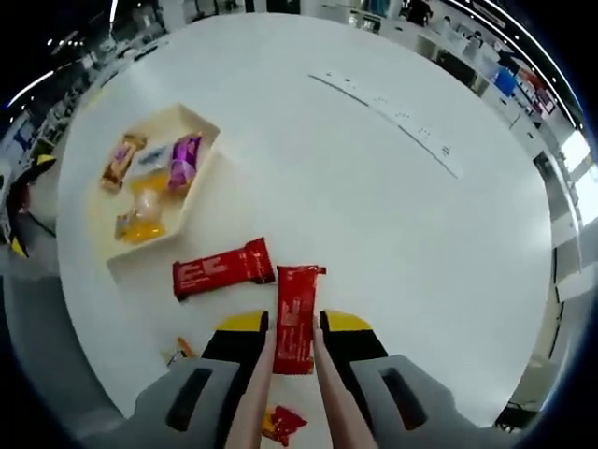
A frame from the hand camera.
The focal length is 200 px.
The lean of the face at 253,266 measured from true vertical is 83°.
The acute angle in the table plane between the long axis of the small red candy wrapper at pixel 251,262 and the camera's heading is 68°.
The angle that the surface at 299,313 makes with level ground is 10°.
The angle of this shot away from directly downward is 20°.
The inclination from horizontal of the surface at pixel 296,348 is 20°.
